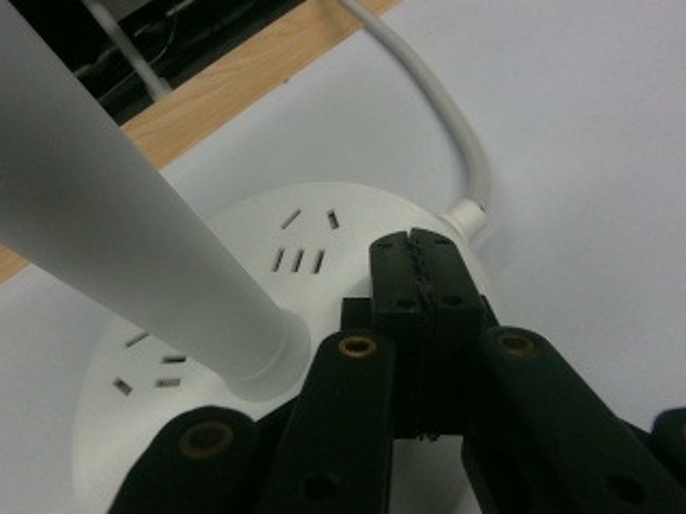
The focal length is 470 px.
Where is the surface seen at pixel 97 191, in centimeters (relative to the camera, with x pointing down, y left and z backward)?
(-0.9, 3.3, -6.5)

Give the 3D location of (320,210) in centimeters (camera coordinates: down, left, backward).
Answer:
(-1.4, 0.7, -14.0)

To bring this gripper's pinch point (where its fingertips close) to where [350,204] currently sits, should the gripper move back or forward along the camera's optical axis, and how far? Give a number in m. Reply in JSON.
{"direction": "forward", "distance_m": 0.025}

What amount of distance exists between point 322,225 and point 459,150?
0.071m

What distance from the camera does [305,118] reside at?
216 millimetres

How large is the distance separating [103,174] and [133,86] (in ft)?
5.586

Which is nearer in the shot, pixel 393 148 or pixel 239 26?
pixel 393 148

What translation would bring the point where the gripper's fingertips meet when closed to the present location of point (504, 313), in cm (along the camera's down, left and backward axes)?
(0.9, -3.3, -2.3)

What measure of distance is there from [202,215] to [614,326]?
6.31 inches

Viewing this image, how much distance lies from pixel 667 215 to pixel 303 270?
0.111 metres

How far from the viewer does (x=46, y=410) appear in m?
0.173

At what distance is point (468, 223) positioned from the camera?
0.132 m

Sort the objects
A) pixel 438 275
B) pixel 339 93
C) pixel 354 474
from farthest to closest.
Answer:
pixel 339 93 > pixel 438 275 > pixel 354 474

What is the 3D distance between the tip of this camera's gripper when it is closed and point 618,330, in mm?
63

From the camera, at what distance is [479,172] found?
0.164m

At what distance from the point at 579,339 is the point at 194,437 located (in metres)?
0.108

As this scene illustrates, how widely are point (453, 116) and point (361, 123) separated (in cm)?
4.1

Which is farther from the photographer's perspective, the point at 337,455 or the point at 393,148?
the point at 393,148

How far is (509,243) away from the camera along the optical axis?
148 millimetres

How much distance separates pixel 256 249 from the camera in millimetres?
139

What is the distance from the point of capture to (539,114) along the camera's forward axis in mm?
173

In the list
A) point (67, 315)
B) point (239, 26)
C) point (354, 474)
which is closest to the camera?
point (354, 474)

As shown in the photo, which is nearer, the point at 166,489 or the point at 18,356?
the point at 166,489

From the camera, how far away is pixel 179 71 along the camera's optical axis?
1655 millimetres

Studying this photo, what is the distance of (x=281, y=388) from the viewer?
0.345 ft

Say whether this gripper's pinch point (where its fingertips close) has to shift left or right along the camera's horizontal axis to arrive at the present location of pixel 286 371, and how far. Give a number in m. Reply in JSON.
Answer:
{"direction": "left", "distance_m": 0.028}

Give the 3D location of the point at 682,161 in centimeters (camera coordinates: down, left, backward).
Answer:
(-3.1, -10.9, -14.4)
